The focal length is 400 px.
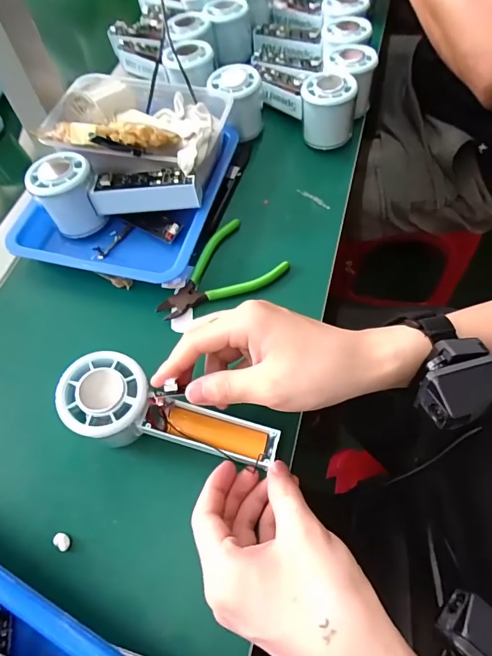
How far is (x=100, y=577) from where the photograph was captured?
26.6 centimetres

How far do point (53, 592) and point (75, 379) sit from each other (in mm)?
140

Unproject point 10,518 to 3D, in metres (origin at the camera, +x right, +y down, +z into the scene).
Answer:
(-0.168, 0.136, 0.284)

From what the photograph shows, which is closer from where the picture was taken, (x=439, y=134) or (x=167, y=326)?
(x=167, y=326)

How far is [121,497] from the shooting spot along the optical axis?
11.45 inches

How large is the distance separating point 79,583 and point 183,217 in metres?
0.31

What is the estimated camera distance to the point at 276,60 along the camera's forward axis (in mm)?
477

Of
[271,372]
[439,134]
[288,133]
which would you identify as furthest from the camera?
[439,134]

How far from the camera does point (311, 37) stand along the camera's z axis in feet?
1.61

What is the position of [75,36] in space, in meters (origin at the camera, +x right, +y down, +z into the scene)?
(-0.538, -0.919, 1.258)

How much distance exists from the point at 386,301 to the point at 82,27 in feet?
4.09

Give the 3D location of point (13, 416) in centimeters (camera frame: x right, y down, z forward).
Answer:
(-18.7, 7.1, 32.0)

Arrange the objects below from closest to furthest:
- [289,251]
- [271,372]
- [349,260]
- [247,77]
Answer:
[271,372], [289,251], [247,77], [349,260]

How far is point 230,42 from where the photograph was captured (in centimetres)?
51.7

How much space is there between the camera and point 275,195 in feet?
1.40

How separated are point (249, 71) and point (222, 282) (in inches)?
9.43

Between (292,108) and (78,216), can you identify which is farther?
(292,108)

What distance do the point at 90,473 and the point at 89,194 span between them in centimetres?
24.1

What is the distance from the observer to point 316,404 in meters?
0.24

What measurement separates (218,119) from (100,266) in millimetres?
197

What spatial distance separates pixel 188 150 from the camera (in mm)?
345

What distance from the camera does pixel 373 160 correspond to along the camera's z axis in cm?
63.9

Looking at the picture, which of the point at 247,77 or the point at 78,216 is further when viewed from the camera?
the point at 247,77
